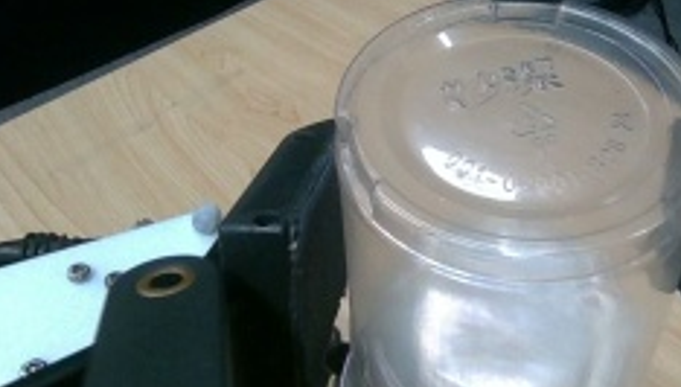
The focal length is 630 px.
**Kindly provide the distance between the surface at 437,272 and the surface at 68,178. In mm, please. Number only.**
411

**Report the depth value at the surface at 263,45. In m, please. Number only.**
0.527

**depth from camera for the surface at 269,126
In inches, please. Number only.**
17.8

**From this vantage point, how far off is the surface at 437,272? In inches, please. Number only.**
3.0

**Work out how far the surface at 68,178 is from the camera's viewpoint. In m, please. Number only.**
0.444

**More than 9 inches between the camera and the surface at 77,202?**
Yes

